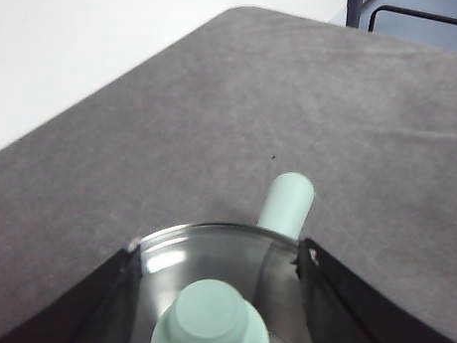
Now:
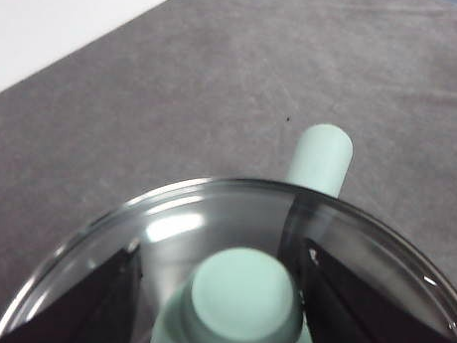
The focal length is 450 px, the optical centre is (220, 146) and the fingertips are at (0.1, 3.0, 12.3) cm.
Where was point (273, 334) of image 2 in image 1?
[227, 333]
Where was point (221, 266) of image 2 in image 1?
[194, 292]
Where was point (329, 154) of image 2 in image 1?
[292, 199]
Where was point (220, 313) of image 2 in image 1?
[192, 322]
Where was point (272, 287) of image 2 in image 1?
[228, 304]
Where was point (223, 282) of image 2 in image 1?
[195, 302]
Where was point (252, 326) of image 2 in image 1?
[214, 329]
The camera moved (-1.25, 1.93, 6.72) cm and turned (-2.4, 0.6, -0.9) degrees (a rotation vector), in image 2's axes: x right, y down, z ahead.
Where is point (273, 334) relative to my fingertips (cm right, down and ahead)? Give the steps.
Same point in image 1: (227, 333)
Lens distortion: small
Without the rotation = (227, 333) rotated by (2.4, -0.6, 0.9) degrees = (219, 311)
Shift in x = 219 - 273 = -54 px
Pixels from centre = 219 - 220 = -1 px
Depth = (focal length * move right - pixels from centre * move ahead) / shift = (450 * (-1.25) - (-1) * 6.72) / (-54) = (-562.5 - (-6.72)) / (-54) = -555.78 / (-54) = 10.3 cm
Right of the camera = (x - centre x) * depth / focal length = (273 - 220) * 10.3 / 450 = 1.2 cm
Down from the camera = (y - centre y) * depth / focal length = (334 - 146) * 10.3 / 450 = 4.3 cm
From the fingertips = (right, down, depth) - fingertips = (1.2, 4.3, 10.3) - (0.1, 3.0, 12.3) = (1.1, 1.3, -2.0) cm
Is that point where the fingertips would close? yes
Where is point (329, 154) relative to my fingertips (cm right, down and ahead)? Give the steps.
Same point in image 1: (292, 199)
Lens distortion: small
Without the rotation = (292, 199) rotated by (2.4, -0.6, 0.9) degrees = (286, 181)
Shift in x = 286 - 329 = -43 px
Pixels from centre = 286 - 220 = 66 px
Depth = (focal length * move right - pixels from centre * move ahead) / shift = (450 * (-1.25) - 66 * 6.72) / (-43) = (-562.5 - 443.52) / (-43) = -1006.02 / (-43) = 23.4 cm
Right of the camera = (x - centre x) * depth / focal length = (329 - 220) * 23.4 / 450 = 5.7 cm
Down from the camera = (y - centre y) * depth / focal length = (154 - 146) * 23.4 / 450 = 0.4 cm
From the fingertips = (right, down, depth) - fingertips = (5.7, 0.4, 23.4) - (0.1, 3.0, 12.3) = (5.6, -2.6, 11.1) cm
Is that point where the fingertips would close? no
